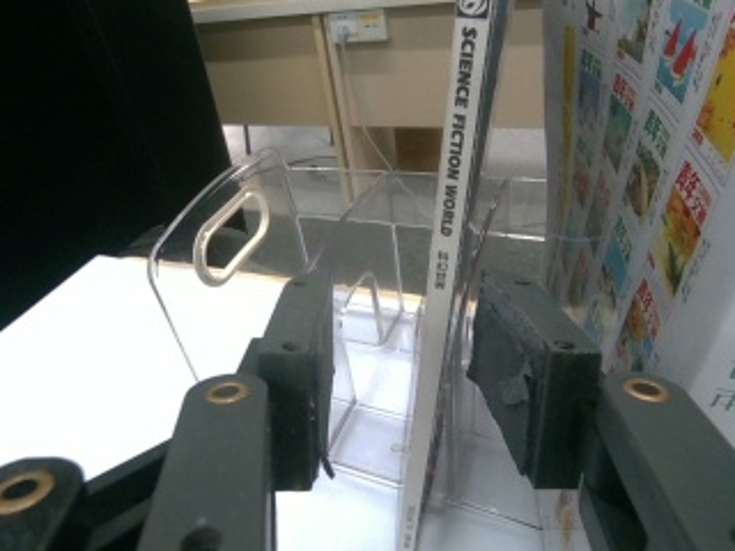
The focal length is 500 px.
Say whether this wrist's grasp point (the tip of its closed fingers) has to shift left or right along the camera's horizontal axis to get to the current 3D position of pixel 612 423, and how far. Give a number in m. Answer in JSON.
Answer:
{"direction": "right", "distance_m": 0.025}

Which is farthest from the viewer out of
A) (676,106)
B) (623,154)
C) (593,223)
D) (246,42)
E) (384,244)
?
(246,42)

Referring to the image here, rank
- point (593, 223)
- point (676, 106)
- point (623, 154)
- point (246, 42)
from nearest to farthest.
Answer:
point (676, 106) < point (623, 154) < point (593, 223) < point (246, 42)

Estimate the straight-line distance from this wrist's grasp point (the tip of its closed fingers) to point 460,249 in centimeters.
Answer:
2.1

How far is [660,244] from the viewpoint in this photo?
132 millimetres

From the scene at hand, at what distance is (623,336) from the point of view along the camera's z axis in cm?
15.5

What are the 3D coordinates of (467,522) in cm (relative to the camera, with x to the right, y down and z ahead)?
(5.3, 13.1, 26.4)

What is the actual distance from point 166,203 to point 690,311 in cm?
159.4

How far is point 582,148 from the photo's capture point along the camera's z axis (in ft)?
0.697

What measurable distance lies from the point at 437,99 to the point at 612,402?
1.496 m

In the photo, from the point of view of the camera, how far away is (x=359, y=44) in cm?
142.1

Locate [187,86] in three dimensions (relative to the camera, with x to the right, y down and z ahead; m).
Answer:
(-0.481, -0.505, 1.321)

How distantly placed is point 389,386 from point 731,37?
0.280 metres

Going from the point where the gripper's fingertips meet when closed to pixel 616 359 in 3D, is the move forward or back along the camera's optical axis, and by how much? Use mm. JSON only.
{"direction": "forward", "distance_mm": 47}

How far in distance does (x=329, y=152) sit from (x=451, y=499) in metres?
1.986

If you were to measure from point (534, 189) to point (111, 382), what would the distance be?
344 millimetres

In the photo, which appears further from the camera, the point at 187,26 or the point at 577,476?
the point at 187,26

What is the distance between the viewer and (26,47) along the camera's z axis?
1.169m

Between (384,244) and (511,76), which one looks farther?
(511,76)

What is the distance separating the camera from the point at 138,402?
36.8 cm

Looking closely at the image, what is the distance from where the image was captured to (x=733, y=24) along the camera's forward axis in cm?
10.1

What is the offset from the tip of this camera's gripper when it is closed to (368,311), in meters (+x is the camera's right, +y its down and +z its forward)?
(-0.006, 0.021, 0.278)

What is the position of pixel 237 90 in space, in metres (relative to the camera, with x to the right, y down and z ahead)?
(-0.431, -0.614, 1.650)

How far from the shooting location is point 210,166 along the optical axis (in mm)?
1466

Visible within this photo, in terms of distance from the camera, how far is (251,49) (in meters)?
1.536

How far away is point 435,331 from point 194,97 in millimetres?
1392
